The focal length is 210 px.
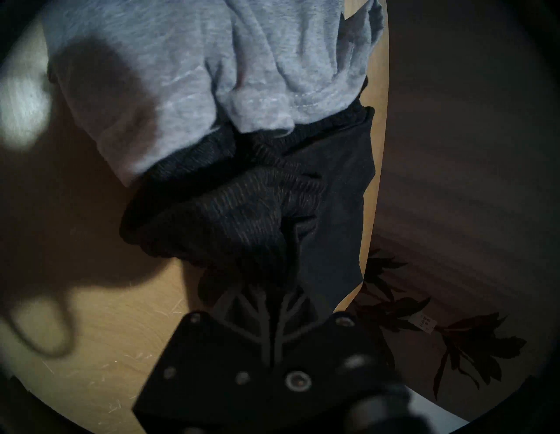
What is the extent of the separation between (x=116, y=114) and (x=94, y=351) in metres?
0.17

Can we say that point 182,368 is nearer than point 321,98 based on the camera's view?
Yes

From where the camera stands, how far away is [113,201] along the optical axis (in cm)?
10.8

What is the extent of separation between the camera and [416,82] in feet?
2.03

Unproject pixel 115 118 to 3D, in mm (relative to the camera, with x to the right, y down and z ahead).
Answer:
(-54, -33, 63)

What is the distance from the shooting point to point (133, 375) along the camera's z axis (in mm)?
158

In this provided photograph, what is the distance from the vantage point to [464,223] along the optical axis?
2.535 ft

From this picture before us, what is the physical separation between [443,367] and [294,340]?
4.303 feet

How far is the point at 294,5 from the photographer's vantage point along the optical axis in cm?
9.1

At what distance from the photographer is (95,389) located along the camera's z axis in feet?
0.43

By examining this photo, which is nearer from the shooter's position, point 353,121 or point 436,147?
point 353,121

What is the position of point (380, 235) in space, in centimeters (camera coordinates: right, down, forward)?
(59.6, 11.2, 118.9)

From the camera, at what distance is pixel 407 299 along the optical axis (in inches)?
37.47

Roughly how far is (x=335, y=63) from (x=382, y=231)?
3.904 feet

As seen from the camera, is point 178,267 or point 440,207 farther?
point 440,207

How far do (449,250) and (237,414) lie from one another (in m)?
1.19

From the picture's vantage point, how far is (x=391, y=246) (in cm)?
117.2
